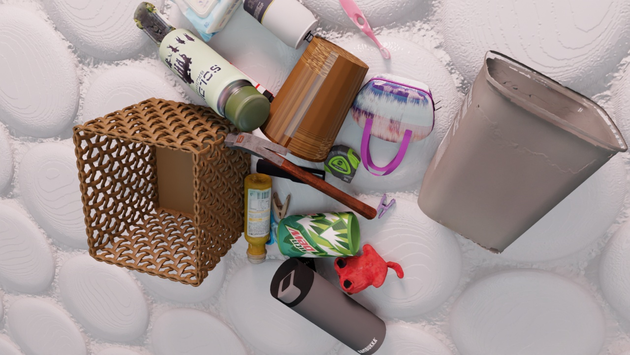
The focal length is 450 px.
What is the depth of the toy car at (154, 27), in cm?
81.6
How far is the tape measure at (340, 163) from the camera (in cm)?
81.7
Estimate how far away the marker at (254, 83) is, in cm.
81.6
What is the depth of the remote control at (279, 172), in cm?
86.5
